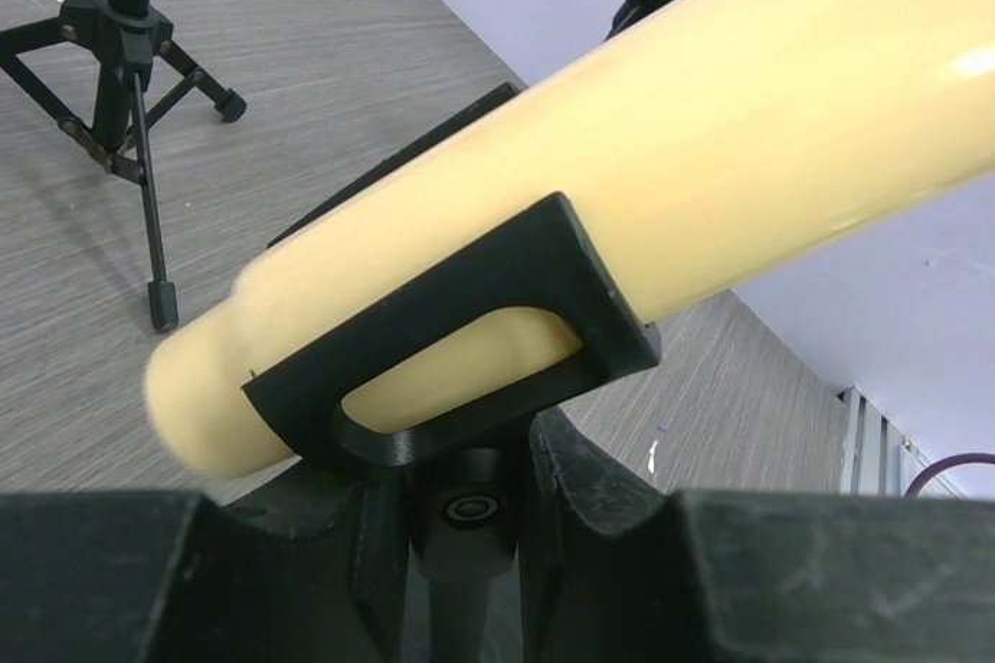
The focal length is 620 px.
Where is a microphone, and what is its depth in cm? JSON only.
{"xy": [805, 97], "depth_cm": 5.6}
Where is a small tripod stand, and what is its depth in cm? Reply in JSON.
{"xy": [110, 22], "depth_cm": 24.3}
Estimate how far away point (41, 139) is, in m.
0.30
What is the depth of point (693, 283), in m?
0.07
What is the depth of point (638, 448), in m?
0.40
